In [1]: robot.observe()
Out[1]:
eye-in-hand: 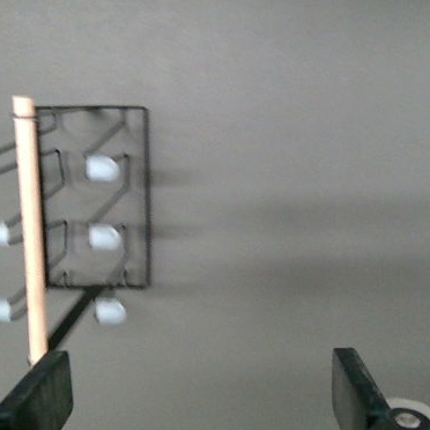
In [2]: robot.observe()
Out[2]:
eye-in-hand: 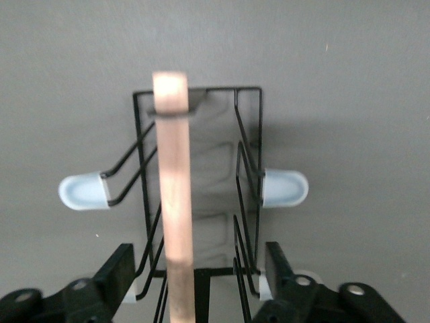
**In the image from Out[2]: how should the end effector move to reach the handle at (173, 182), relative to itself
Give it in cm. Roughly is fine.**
1 to the left; 6 up; 5 back

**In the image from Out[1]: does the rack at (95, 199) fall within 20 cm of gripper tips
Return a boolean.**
false

